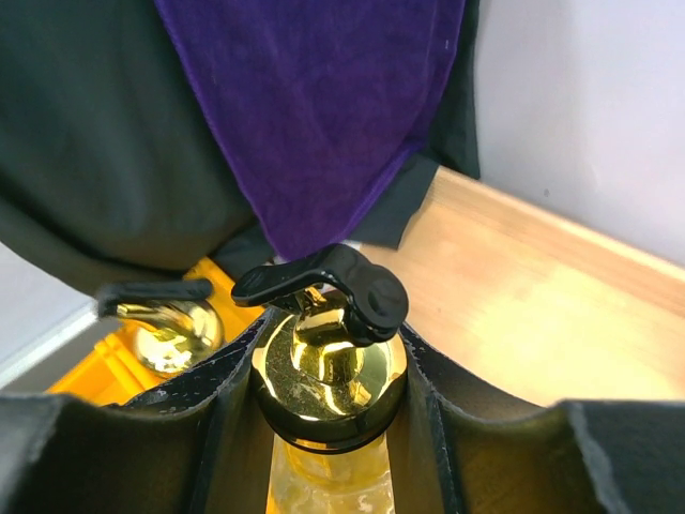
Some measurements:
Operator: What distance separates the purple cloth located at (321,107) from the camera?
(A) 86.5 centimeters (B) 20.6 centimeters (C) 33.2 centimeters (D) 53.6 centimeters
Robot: (C) 33.2 centimeters
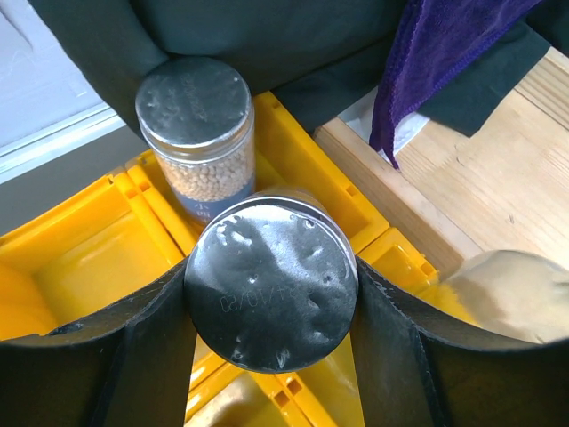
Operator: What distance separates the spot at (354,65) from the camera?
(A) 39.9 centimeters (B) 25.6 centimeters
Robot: (B) 25.6 centimeters
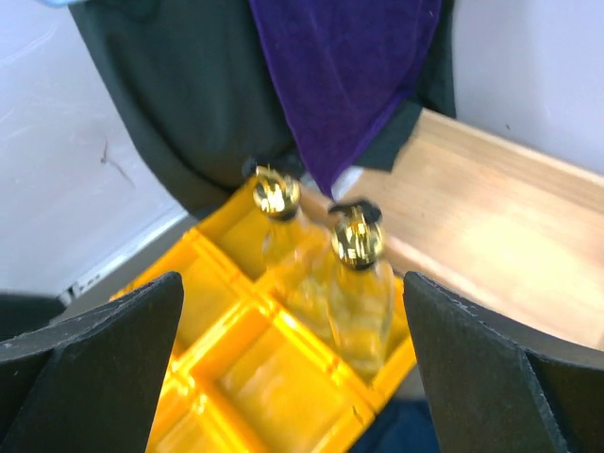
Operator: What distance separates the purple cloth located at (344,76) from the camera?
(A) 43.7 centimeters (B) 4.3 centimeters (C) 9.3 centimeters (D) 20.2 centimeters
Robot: (A) 43.7 centimeters
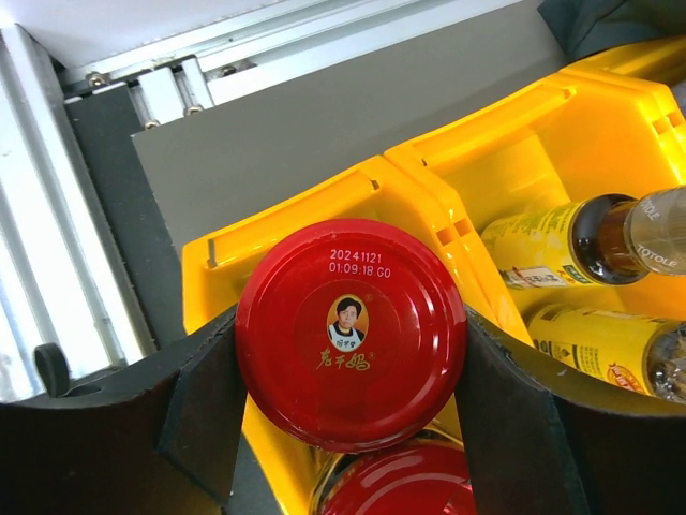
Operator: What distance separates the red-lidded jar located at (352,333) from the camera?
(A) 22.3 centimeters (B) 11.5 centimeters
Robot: (B) 11.5 centimeters
